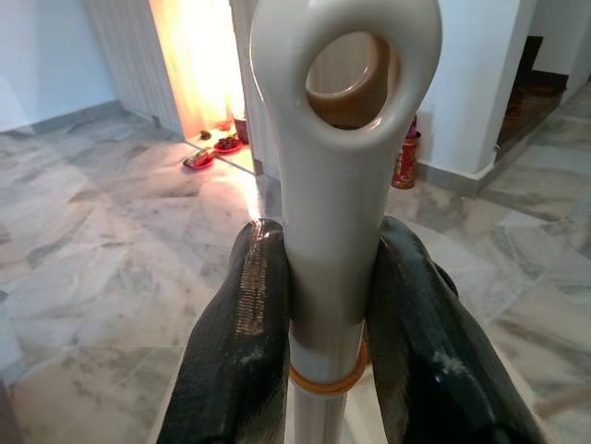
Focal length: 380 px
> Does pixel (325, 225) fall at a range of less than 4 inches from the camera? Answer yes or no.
Yes.
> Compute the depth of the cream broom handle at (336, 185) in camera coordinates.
2.5 inches.
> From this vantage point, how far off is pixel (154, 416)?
34.8 inches.
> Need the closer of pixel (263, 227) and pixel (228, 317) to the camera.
Pixel (228, 317).
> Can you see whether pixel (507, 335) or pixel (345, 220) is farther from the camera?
Pixel (507, 335).
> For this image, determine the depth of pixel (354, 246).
2.8 inches.
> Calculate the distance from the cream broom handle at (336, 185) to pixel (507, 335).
43.9 inches.
